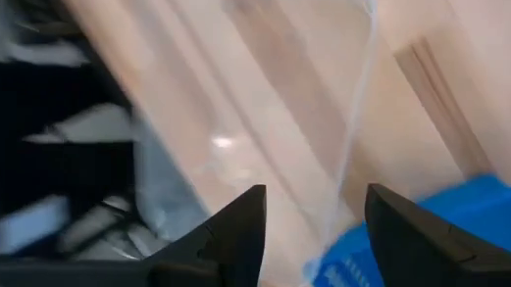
> The blue basket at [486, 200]: how do the jaws need to move on all three axes to get there?
A: left: 10.7 centimeters / down: 4.1 centimeters / forward: 6.8 centimeters
B: left: 10.7 centimeters / up: 4.1 centimeters / forward: 6.8 centimeters
C: right: 10.7 centimeters / up: 4.1 centimeters / forward: 6.8 centimeters
D: right: 10.7 centimeters / down: 4.1 centimeters / forward: 6.8 centimeters
D
